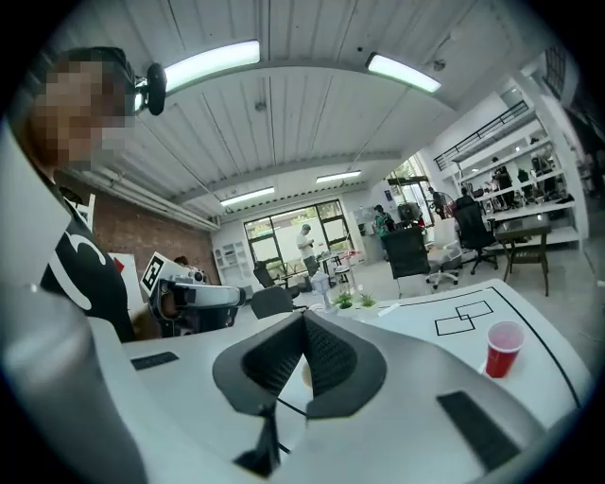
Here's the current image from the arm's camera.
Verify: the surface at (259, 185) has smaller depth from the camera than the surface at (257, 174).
No

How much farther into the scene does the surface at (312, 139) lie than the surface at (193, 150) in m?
0.63

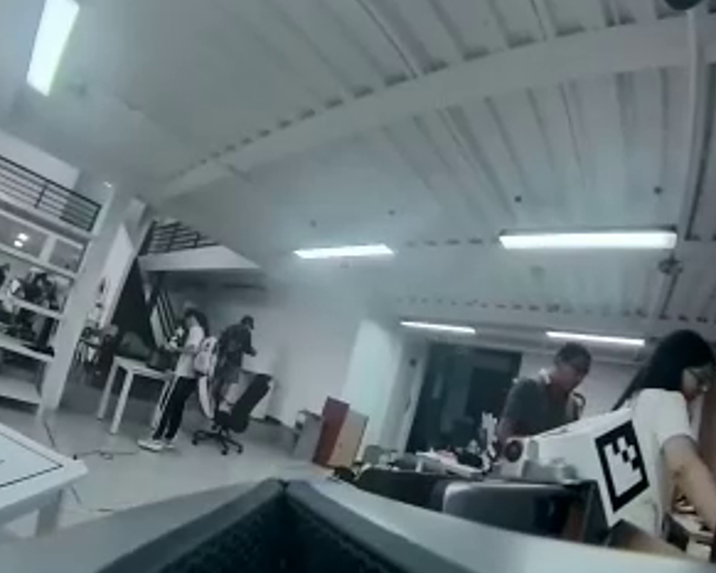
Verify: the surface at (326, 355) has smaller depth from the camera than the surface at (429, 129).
No

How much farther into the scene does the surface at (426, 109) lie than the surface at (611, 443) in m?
1.90

